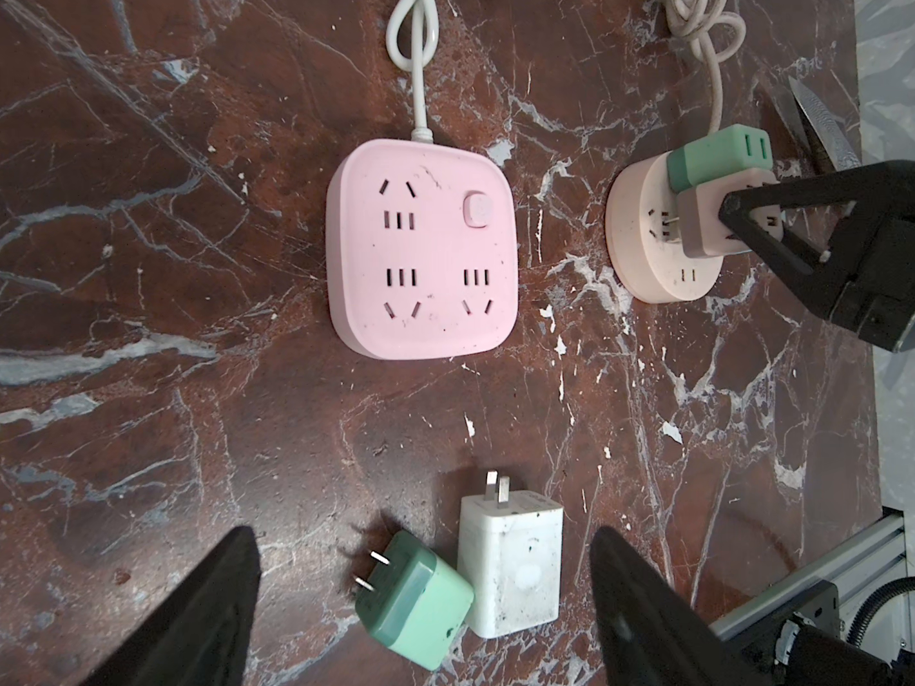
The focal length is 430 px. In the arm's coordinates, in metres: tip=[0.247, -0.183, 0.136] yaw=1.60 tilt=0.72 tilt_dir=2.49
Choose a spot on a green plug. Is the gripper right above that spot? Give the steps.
Green plug: pixel (730, 151)
Going straight down, the gripper lands at: (294, 441)
Offset right in the picture ≈ 0.239 m
Offset up in the picture ≈ 0.150 m
Picture right, in the arm's axes = (cos(yaw), sin(yaw)) = (cos(1.60), sin(1.60)) = (-0.029, 1.000)
Picture up, in the arm's axes = (-sin(yaw), cos(yaw)) = (-1.000, -0.029)
Move = offset right × picture right + offset up × picture up = 0.239 × (-0.029, 1.000) + 0.150 × (-1.000, -0.029) = (-0.157, 0.235) m
Goal = tip + move = (0.247, -0.183) + (-0.157, 0.235) = (0.090, 0.052) m
Length of the move = √((-0.157)² + 0.235²) = 0.283 m
Lined up (within 0.02 m)? 0.283 ≥ 0.02, so no
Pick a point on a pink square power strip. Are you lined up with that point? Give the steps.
Pink square power strip: pixel (421, 232)
Going straight down, the gripper lands at: (294, 441)
Offset right in the picture ≈ 0.050 m
Offset up in the picture ≈ 0.093 m
Picture right, in the arm's axes = (cos(yaw), sin(yaw)) = (cos(1.60), sin(1.60)) = (-0.029, 1.000)
Picture up, in the arm's axes = (-sin(yaw), cos(yaw)) = (-1.000, -0.029)
Move = offset right × picture right + offset up × picture up = 0.050 × (-0.029, 1.000) + 0.093 × (-1.000, -0.029) = (-0.094, 0.047) m
Goal = tip + move = (0.247, -0.183) + (-0.094, 0.047) = (0.153, -0.136) m
Length of the move = √((-0.094)² + 0.047²) = 0.105 m
Lined up (within 0.02 m)? 0.105 ≥ 0.02, so no
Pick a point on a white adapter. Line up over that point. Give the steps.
White adapter: pixel (511, 524)
Going straight down, the gripper lands at: (294, 441)
Offset right in the picture ≈ 0.104 m
Offset up in the picture ≈ -0.046 m
Picture right, in the arm's axes = (cos(yaw), sin(yaw)) = (cos(1.60), sin(1.60)) = (-0.029, 1.000)
Picture up, in the arm's axes = (-sin(yaw), cos(yaw)) = (-1.000, -0.029)
Move = offset right × picture right + offset up × picture up = 0.104 × (-0.029, 1.000) + (-0.046) × (-1.000, -0.029) = (0.043, 0.105) m
Goal = tip + move = (0.247, -0.183) + (0.043, 0.105) = (0.290, -0.078) m
Length of the move = √(0.043² + 0.105²) = 0.113 m
Lined up before moving (within 0.02 m)? 0.113 ≥ 0.02, so no
